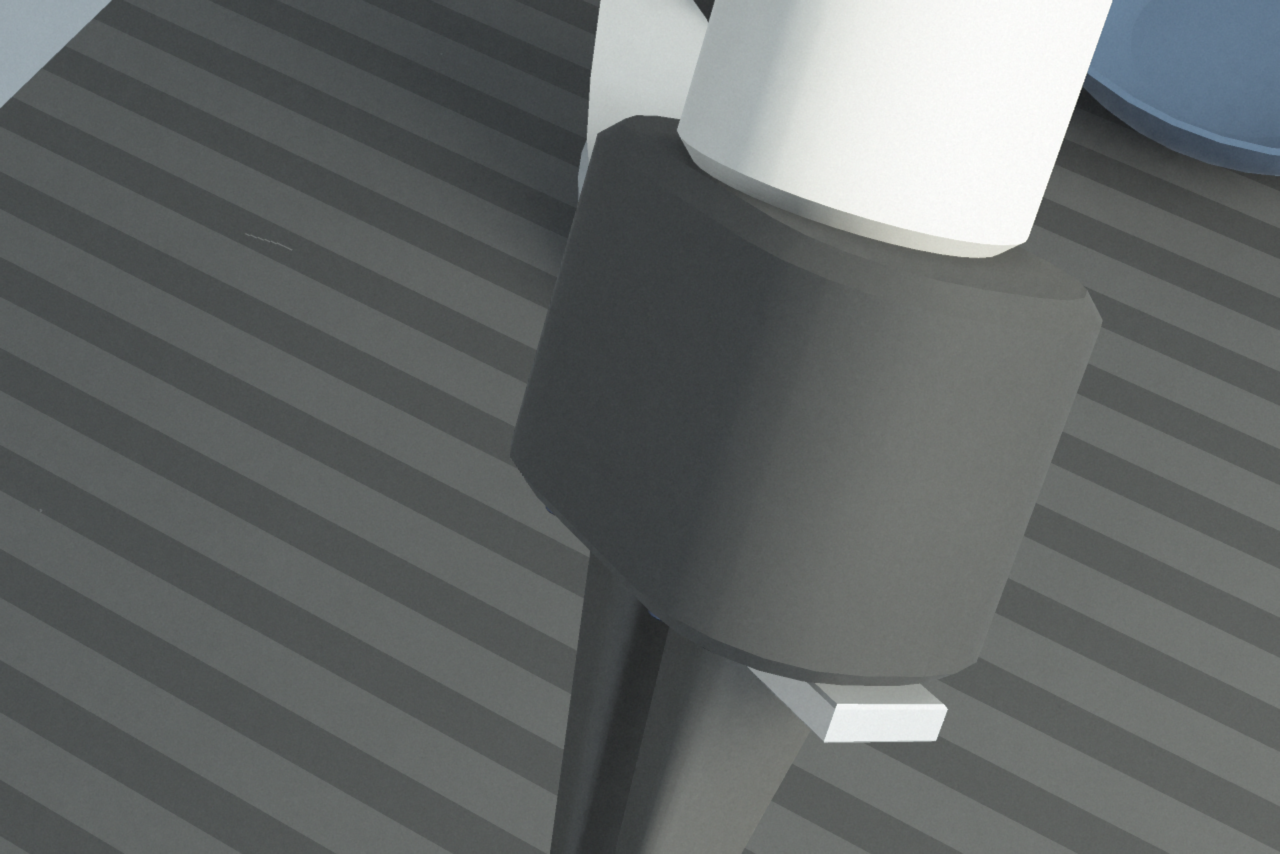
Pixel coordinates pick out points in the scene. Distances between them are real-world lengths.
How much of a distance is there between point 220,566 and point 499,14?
0.246m

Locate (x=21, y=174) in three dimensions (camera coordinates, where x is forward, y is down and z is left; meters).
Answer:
(0.678, -0.087, 0.212)

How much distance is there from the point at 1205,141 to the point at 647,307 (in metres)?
0.410

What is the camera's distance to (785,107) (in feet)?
0.860

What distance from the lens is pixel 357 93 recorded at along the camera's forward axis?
0.704 m

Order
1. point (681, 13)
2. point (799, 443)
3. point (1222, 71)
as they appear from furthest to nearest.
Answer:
point (1222, 71) → point (681, 13) → point (799, 443)

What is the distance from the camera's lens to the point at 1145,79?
2.339 feet

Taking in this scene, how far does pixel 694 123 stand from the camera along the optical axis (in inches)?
10.86

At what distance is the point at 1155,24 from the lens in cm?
72.9

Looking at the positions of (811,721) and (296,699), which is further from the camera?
(296,699)

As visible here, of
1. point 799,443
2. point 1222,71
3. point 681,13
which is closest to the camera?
point 799,443

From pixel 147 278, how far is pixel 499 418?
130 mm

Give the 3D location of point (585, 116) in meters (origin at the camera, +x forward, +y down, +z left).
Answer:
(0.701, -0.110, 0.019)

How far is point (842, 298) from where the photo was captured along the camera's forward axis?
0.822 ft

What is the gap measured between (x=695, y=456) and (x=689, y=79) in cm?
30.8

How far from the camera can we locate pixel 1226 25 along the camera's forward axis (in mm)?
730

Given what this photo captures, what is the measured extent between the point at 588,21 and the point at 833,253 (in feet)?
1.617

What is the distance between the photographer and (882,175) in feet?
0.854

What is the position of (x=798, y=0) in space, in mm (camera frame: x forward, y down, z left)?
(259, -56, -21)

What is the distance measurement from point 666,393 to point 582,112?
44.3cm

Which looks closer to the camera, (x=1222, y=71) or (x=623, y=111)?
(x=623, y=111)

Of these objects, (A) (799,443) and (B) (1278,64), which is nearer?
(A) (799,443)

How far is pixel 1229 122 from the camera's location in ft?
2.305
